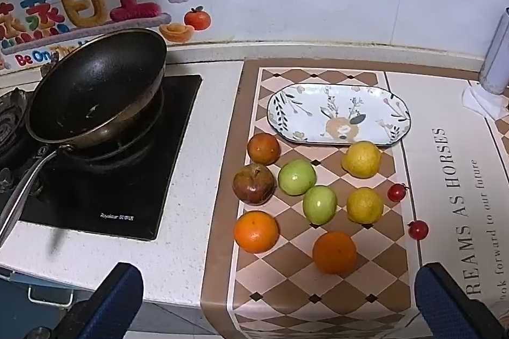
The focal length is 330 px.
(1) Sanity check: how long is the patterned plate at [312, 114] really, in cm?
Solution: It comes to about 27.9cm.
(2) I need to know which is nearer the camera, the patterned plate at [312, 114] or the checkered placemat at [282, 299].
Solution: It's the checkered placemat.
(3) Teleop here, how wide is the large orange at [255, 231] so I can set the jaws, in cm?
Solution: Just about 6.6cm.
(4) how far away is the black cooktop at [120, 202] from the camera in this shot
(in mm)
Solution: 544mm.
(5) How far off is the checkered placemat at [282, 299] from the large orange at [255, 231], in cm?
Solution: About 10.7cm apart.
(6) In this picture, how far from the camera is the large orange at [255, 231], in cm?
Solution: 46.7cm, roughly.
